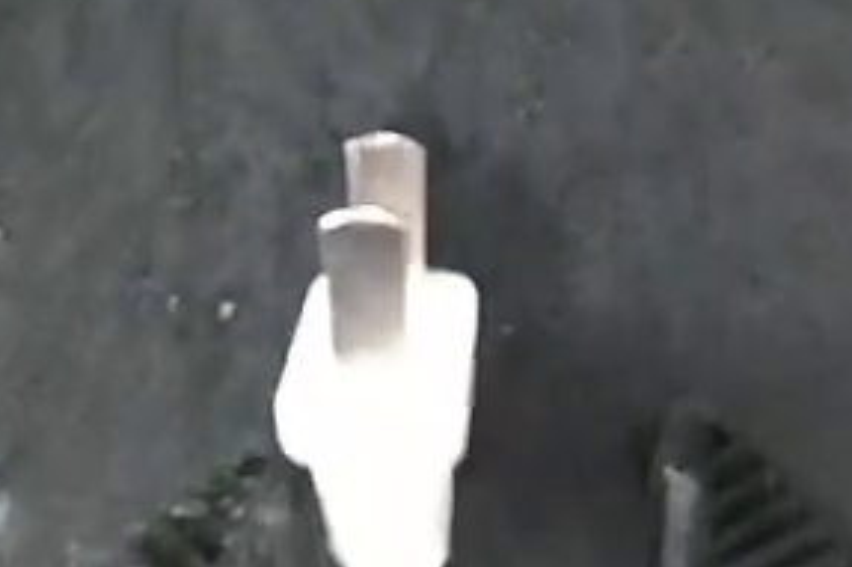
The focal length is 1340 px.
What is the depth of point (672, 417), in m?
0.12
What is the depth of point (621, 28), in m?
0.11
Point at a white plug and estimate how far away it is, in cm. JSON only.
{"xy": [375, 384], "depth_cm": 10.4}
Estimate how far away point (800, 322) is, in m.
0.12
